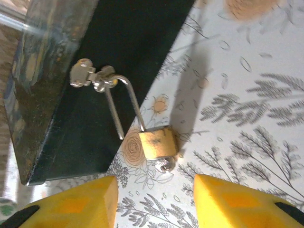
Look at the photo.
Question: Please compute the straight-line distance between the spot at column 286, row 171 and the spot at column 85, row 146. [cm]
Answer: 16.4 centimetres

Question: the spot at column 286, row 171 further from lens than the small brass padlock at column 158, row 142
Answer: no

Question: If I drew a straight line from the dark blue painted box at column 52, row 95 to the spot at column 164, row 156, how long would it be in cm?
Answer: 10.5 centimetres

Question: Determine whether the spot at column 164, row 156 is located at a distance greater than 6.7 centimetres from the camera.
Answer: yes

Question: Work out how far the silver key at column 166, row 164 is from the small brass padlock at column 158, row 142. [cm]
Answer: 2.5 centimetres

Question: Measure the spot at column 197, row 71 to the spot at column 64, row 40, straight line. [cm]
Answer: 11.2 centimetres

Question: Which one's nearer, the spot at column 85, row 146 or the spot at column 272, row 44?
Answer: the spot at column 272, row 44

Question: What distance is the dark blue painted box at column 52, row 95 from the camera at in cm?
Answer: 14.8 centimetres

